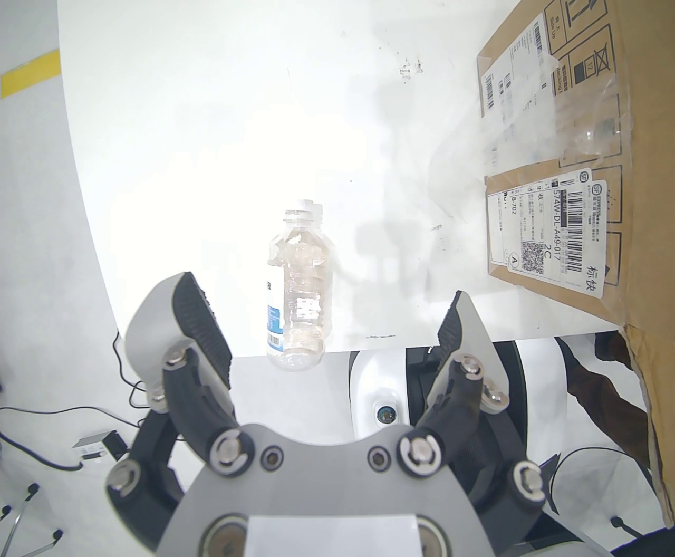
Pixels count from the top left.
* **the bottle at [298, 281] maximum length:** 18.8 cm
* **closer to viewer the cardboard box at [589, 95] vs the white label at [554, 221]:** the cardboard box
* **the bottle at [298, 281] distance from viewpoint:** 26.7 cm
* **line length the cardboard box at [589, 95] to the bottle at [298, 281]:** 26.2 cm
